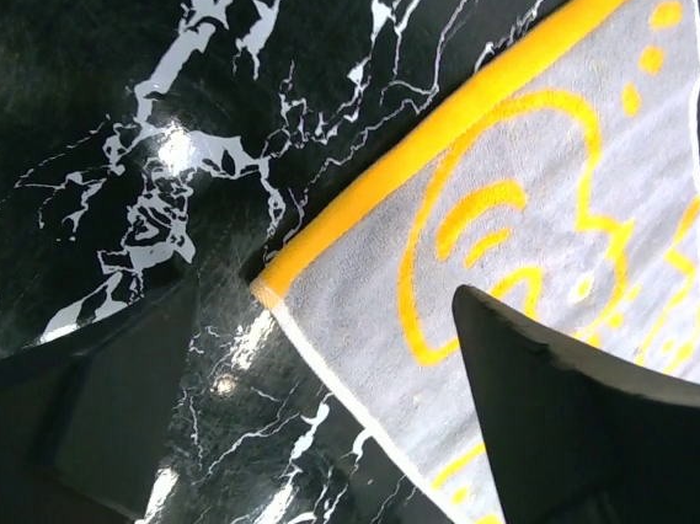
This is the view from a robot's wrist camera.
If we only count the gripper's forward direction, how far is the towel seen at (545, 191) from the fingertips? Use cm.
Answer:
8.1 cm
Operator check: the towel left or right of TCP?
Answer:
right
